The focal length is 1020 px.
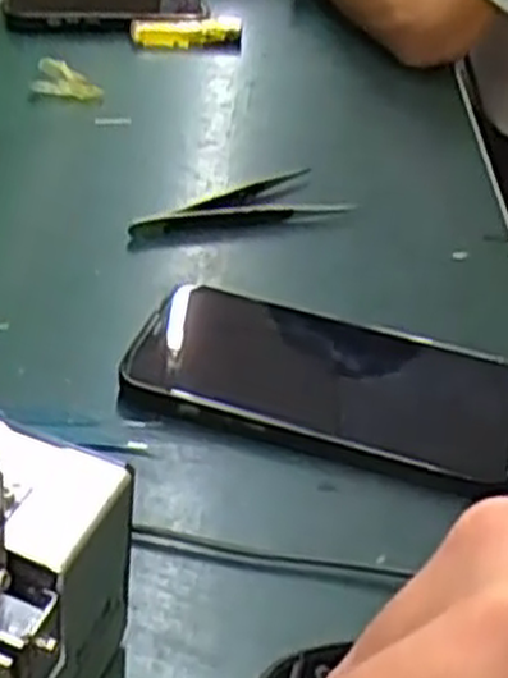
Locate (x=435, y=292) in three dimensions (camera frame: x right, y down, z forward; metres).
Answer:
(0.089, -0.023, 0.498)

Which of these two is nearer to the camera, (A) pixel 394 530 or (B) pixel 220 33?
(A) pixel 394 530

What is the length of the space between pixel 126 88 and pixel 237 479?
359 millimetres

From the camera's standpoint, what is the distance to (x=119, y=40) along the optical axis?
2.381 ft

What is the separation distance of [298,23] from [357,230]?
303mm

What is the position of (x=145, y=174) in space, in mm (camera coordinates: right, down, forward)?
(-62, -94, 579)

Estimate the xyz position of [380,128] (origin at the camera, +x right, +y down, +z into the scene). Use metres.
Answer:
(0.080, -0.132, 0.637)

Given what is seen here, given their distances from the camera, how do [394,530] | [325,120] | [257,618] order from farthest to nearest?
[325,120], [394,530], [257,618]

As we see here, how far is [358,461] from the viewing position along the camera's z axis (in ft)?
1.29

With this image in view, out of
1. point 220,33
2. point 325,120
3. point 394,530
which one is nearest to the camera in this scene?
point 394,530

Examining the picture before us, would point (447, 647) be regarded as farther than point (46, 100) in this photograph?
No

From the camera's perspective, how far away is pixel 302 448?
39.5 centimetres

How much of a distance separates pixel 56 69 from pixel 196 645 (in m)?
0.43

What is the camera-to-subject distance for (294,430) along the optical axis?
39.5 centimetres

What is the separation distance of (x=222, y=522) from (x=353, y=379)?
0.298 feet

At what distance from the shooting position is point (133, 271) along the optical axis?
49.6 cm

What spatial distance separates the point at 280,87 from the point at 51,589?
483 mm

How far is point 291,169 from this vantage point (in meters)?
0.57

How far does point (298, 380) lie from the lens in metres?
0.41

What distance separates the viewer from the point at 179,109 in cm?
64.3

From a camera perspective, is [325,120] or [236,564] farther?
[325,120]

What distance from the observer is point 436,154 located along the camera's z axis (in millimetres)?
625

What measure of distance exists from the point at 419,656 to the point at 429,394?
242mm
